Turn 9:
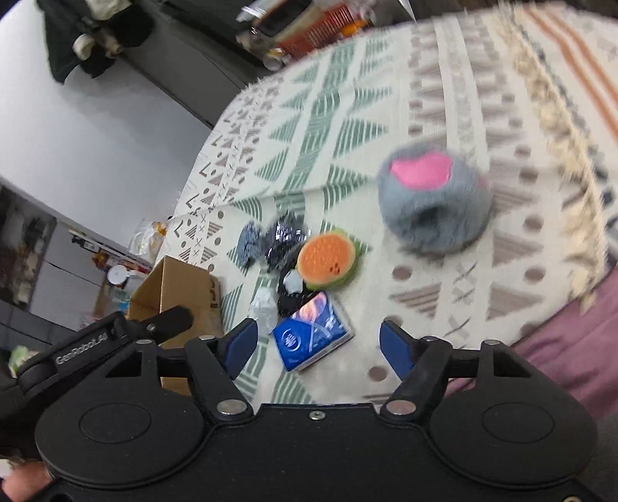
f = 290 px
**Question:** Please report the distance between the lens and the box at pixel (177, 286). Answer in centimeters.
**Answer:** 34

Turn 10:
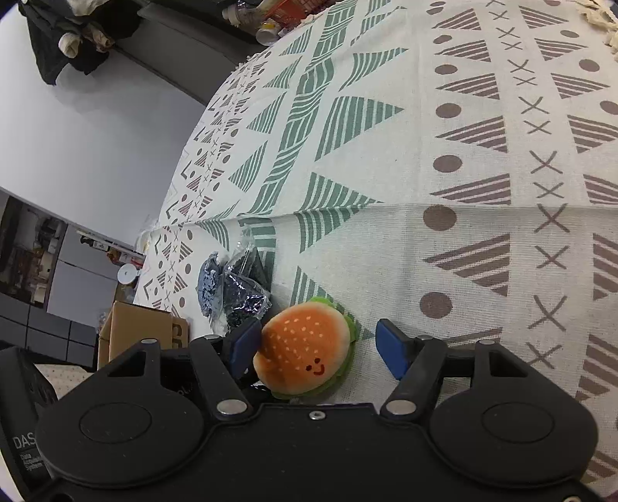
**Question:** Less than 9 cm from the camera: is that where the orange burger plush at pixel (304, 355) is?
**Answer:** No.

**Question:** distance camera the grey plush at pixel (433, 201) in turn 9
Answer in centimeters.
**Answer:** 19

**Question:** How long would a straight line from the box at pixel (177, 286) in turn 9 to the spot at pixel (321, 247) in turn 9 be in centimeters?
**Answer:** 20

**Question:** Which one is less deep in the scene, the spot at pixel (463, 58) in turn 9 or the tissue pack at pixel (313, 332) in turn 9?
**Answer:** tissue pack at pixel (313, 332) in turn 9

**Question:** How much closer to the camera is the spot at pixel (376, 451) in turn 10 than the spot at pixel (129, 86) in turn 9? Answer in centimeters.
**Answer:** 108

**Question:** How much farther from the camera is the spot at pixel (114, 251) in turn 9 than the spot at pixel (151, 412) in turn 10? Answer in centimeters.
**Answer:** 135

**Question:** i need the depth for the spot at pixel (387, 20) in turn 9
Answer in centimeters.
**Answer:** 52

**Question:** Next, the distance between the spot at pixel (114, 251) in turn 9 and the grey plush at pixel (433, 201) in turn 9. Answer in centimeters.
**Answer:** 176

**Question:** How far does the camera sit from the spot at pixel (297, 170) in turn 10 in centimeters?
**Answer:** 22

